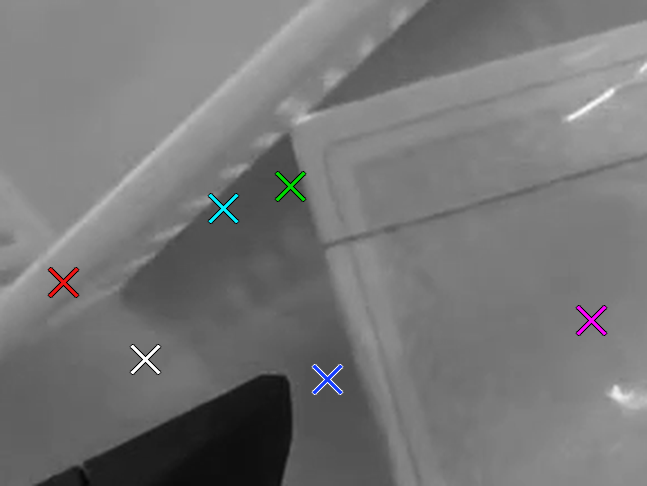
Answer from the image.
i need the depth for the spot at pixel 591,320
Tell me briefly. The depth is 9.7 centimetres.
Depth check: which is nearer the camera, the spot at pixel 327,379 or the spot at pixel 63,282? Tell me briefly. Should be the spot at pixel 63,282.
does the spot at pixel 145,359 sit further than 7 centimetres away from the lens Yes.
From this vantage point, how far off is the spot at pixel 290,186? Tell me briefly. It's about 13.1 centimetres away.
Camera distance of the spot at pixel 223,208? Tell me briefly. The depth is 13.4 centimetres.
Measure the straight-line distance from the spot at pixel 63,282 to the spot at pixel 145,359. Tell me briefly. Looks like 5.9 centimetres.
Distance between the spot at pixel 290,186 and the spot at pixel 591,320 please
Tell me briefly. ~5.8 centimetres
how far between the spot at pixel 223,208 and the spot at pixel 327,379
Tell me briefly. I get 3.5 centimetres.
